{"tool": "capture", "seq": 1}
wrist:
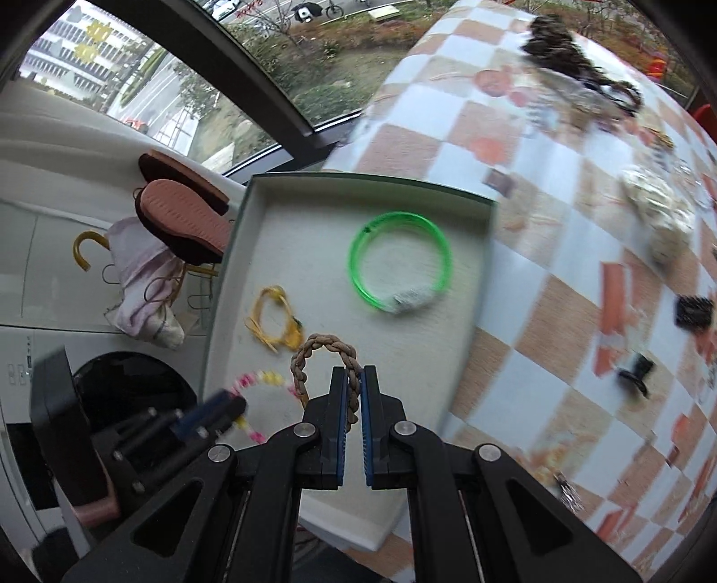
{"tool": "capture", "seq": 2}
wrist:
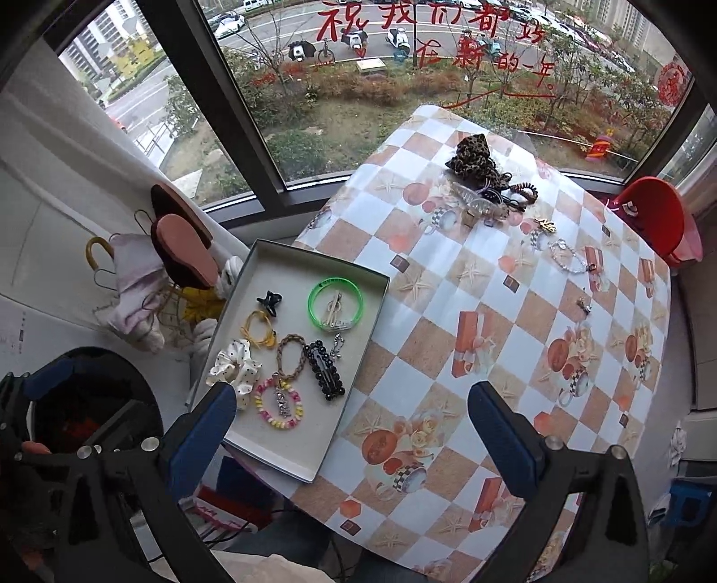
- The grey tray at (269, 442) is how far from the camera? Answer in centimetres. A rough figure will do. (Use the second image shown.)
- The grey tray at (269, 442) sits about 35 cm away.
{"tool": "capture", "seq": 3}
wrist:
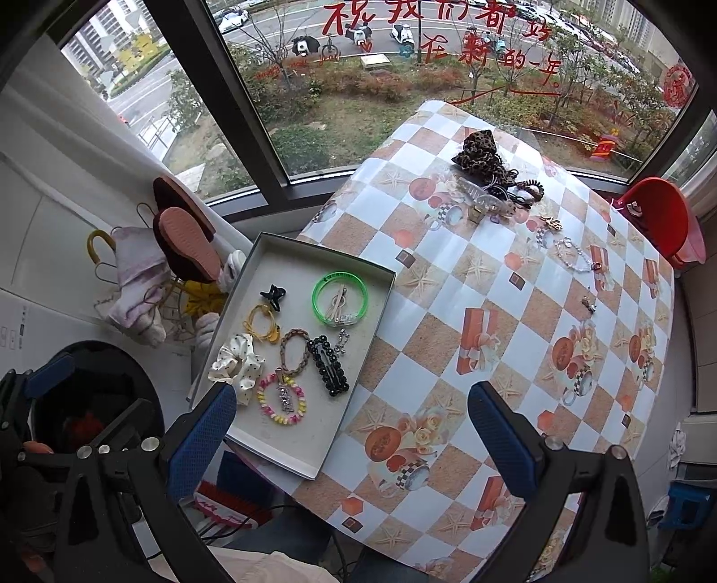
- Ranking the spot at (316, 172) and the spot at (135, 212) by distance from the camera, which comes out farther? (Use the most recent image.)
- The spot at (316, 172) is further away.
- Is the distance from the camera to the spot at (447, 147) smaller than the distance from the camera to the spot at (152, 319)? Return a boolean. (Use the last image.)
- True
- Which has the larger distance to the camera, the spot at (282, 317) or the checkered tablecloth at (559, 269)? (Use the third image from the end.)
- Probably the spot at (282, 317).
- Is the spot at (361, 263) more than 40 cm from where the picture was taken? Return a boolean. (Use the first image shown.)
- False
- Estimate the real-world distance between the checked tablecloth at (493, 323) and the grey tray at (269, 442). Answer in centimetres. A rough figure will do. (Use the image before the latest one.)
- Straight line: 36 cm.
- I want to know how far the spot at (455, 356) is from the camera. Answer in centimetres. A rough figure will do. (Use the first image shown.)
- Roughly 19 cm from the viewpoint.
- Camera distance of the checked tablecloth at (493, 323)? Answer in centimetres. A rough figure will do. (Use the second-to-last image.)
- I'd say 36 cm.
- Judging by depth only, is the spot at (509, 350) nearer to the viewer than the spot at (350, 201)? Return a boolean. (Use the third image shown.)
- True
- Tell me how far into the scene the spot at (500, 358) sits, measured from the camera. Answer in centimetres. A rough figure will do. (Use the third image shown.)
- 34 cm from the camera.
